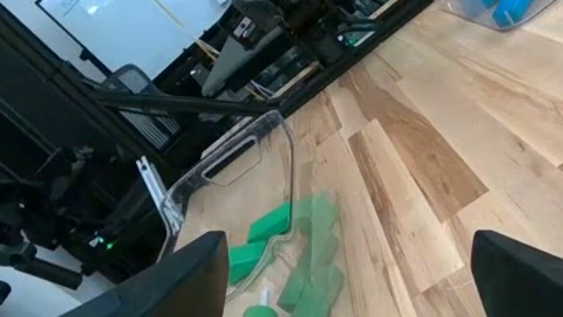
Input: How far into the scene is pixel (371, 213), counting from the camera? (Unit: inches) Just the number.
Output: 16
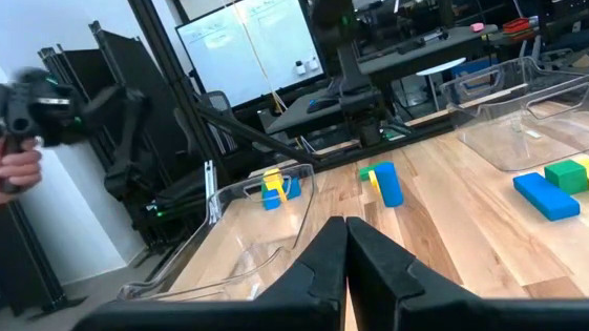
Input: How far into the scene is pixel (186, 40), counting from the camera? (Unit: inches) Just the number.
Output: 113
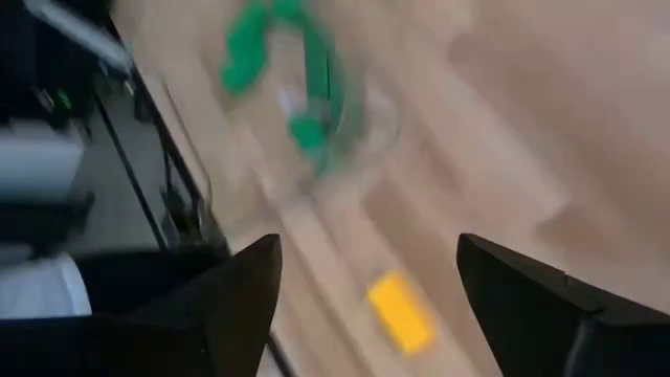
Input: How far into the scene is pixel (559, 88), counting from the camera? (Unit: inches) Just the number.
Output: 9
